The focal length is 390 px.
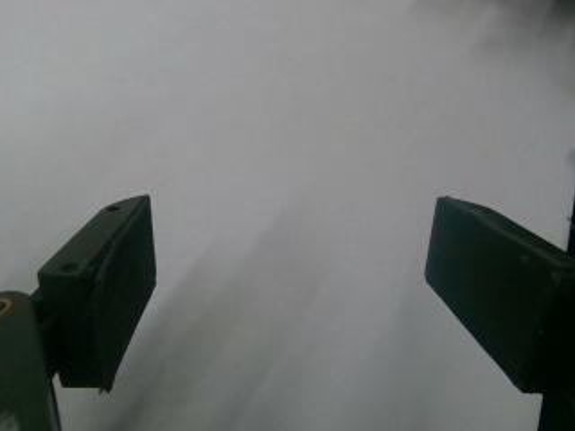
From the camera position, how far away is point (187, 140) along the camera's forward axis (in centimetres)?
16.1

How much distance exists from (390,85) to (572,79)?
0.416 feet

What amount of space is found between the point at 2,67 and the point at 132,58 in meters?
0.054

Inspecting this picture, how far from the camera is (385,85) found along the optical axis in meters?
0.210

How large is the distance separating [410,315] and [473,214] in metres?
0.070

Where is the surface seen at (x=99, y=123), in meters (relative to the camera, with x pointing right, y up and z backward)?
(-0.078, 0.038, -0.155)

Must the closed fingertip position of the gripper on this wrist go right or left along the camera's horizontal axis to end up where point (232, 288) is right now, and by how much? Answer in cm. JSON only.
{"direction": "left", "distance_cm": 1.9}

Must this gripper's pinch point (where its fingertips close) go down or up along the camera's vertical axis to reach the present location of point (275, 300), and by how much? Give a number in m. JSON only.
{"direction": "down", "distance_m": 0.028}

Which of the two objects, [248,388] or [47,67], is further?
[47,67]

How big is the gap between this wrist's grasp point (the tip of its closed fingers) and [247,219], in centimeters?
4.1

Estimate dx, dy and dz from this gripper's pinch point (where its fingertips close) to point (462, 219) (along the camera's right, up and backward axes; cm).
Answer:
(4.0, 0.1, 2.0)

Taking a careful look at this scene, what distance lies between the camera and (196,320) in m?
0.127

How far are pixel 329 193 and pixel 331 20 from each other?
0.121 m

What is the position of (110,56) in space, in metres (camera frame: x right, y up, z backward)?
(-0.082, 0.074, -0.174)

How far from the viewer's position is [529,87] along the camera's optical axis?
0.788 ft

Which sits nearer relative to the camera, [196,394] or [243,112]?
[196,394]

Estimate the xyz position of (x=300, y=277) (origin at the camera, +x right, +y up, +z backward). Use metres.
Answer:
(0.005, -0.023, -0.144)

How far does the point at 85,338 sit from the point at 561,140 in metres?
0.247

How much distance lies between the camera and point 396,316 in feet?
0.480

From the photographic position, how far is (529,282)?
0.247 ft

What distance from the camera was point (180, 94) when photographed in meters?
0.173

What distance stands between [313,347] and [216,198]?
0.066 meters

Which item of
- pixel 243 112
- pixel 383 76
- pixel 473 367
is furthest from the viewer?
pixel 383 76

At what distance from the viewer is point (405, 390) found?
0.134m

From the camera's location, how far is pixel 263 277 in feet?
0.461

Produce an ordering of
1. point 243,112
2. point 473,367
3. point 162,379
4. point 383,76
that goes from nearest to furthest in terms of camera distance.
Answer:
point 162,379
point 473,367
point 243,112
point 383,76
